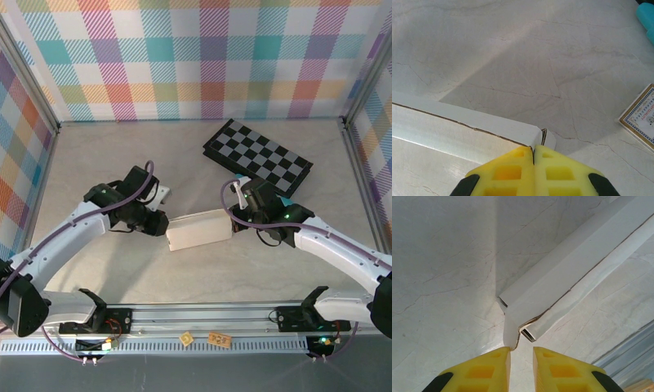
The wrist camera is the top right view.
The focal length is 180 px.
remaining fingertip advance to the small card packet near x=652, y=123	8.7 cm
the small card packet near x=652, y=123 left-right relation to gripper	right
